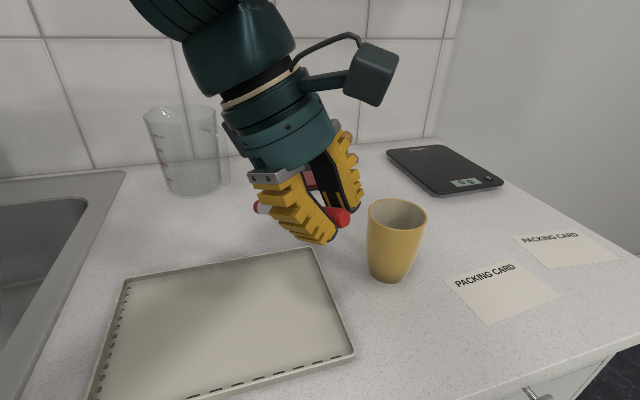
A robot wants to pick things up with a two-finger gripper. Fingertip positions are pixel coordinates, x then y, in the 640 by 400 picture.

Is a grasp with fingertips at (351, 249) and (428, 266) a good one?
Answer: No

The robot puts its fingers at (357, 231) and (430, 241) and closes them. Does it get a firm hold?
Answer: Yes

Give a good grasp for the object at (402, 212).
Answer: [[358, 225], [429, 240]]

